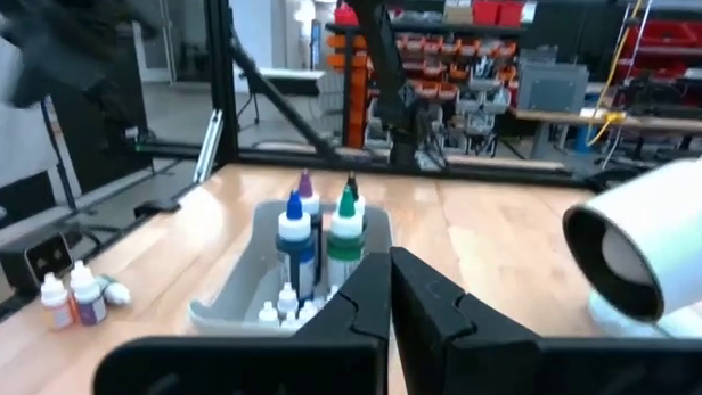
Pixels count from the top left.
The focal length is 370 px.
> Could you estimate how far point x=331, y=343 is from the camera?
1.4 inches.
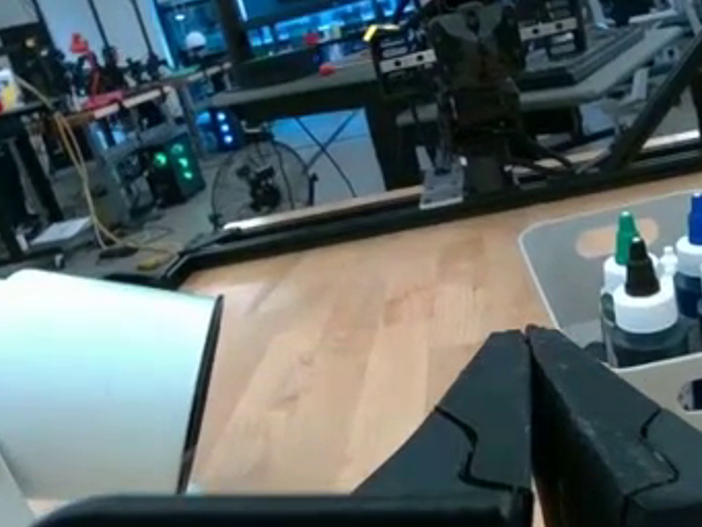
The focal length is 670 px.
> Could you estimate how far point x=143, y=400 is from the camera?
12.2 inches.
